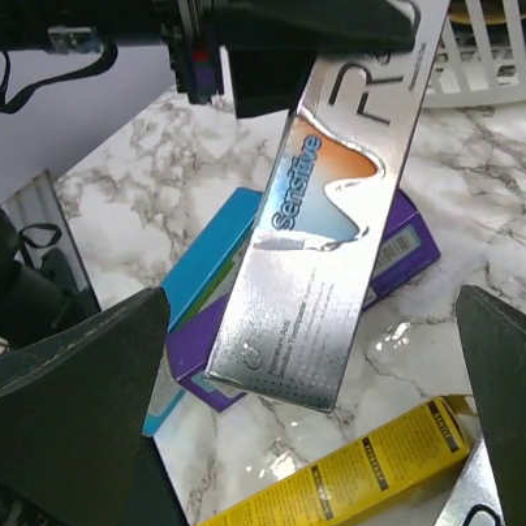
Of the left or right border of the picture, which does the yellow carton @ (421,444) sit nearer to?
right
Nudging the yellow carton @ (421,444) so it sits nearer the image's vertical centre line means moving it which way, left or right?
left
